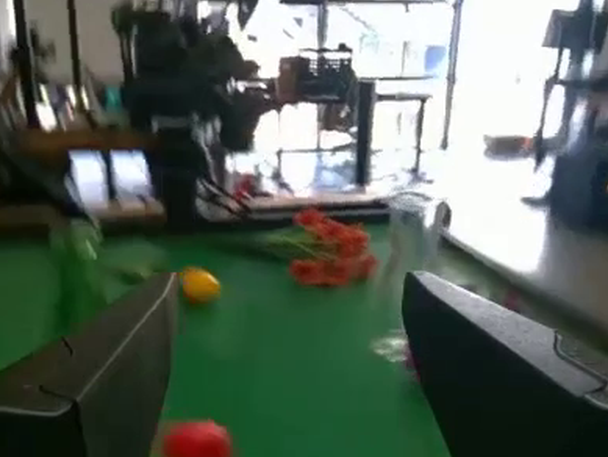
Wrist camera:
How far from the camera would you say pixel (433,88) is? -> about 438.6 centimetres
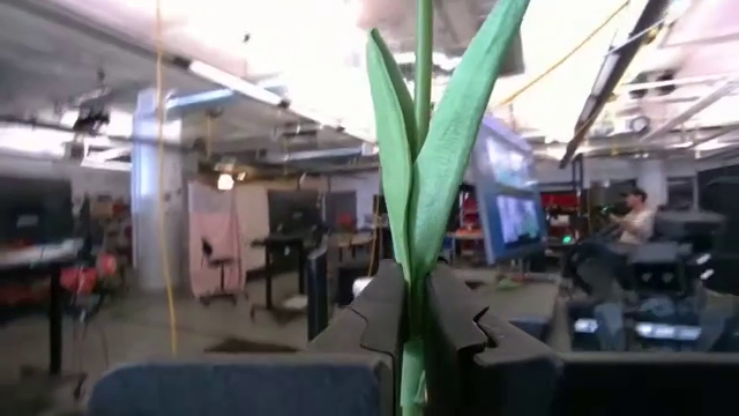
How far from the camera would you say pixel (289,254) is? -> about 441.4 centimetres
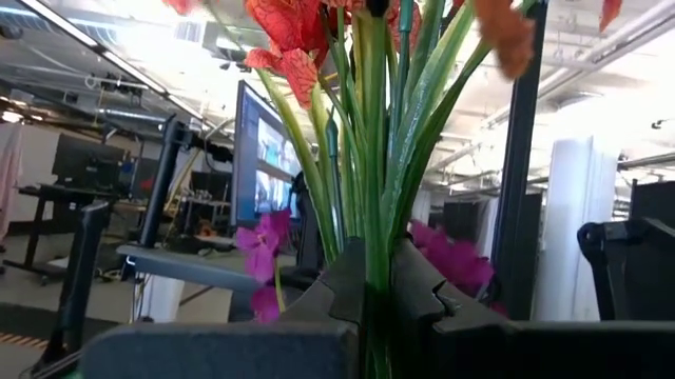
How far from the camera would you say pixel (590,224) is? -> about 67.5 centimetres
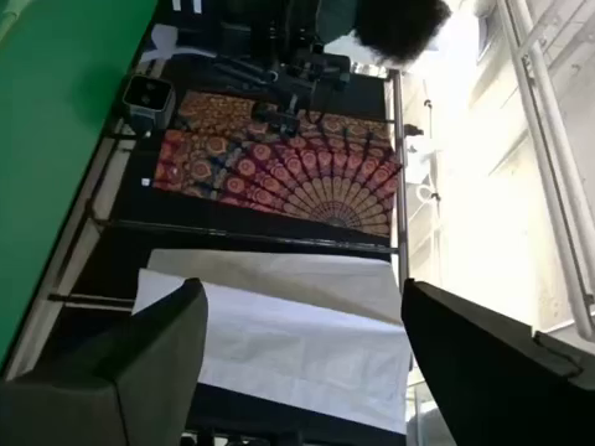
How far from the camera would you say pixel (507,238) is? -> about 274.9 centimetres
